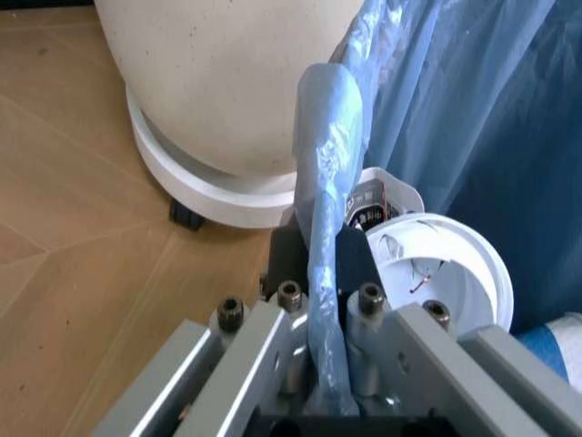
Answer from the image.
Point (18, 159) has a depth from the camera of 50.2 centimetres.
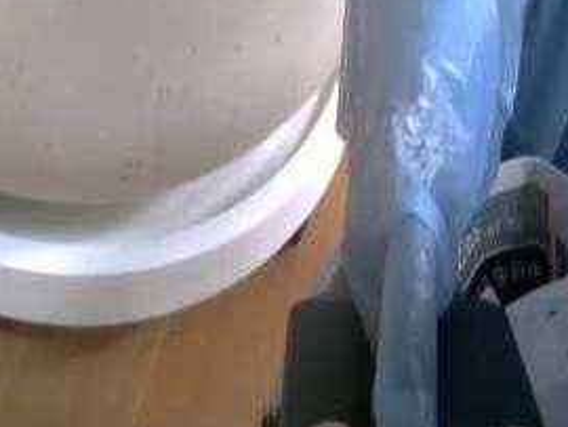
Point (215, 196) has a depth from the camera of 44.2 centimetres.
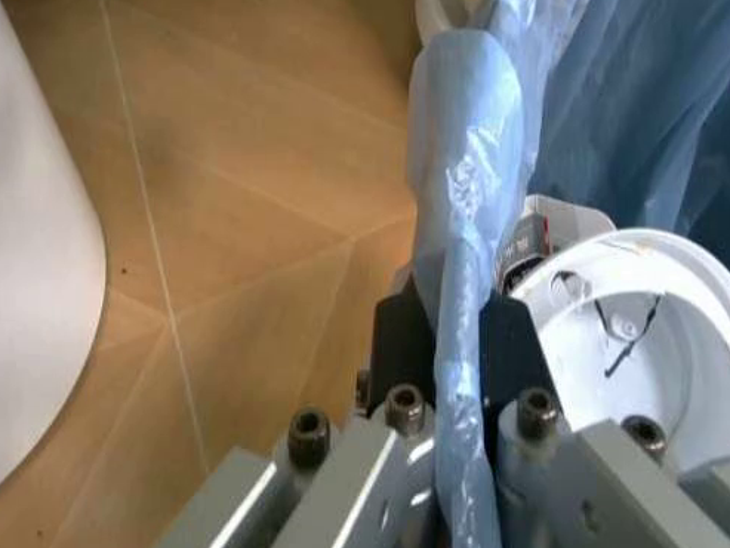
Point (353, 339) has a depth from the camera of 52.6 centimetres.
